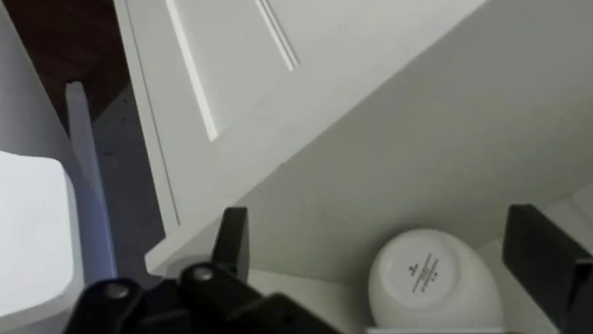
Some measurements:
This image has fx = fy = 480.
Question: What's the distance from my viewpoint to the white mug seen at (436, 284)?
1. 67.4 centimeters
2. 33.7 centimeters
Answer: 2.

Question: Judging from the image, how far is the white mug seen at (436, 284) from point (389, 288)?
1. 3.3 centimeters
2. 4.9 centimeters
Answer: 1.

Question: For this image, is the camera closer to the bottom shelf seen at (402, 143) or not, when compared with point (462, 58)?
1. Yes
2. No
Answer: 2.

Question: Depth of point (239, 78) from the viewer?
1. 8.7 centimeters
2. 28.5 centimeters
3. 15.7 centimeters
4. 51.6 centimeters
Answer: 2.

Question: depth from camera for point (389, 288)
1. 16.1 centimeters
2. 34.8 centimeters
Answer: 2.

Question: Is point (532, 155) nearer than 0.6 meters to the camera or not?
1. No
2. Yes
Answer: 2.

